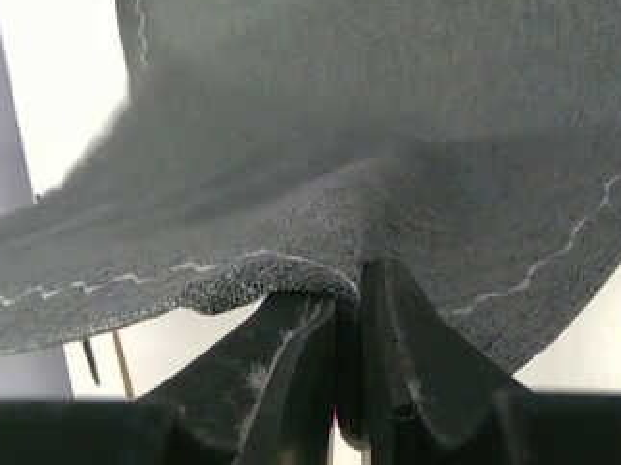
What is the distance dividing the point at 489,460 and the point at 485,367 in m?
0.054

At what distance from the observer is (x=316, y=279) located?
0.390 feet

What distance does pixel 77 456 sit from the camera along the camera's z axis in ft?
0.108

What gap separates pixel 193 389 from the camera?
0.080 meters

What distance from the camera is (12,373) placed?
82.9 centimetres

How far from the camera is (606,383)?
0.363 m

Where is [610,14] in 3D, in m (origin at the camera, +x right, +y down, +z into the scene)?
(0.127, -0.091, 0.301)

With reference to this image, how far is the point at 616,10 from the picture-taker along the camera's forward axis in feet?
0.983

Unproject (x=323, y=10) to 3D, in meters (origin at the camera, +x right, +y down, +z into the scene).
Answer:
(0.009, -0.128, 0.431)

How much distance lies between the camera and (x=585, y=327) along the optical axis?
14.50 inches

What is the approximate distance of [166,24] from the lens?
543 millimetres

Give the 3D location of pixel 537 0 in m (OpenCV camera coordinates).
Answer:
(0.103, -0.104, 0.326)

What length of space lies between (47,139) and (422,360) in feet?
2.415

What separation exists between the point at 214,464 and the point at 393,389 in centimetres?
4.1

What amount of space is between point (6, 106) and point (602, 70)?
31.00 inches

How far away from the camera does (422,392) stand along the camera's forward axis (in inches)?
3.01
